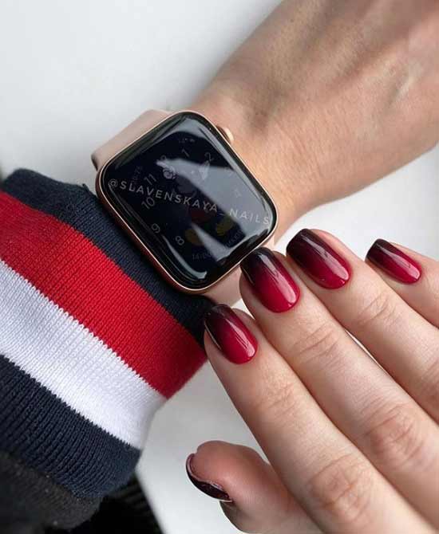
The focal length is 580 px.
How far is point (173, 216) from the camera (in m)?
0.146
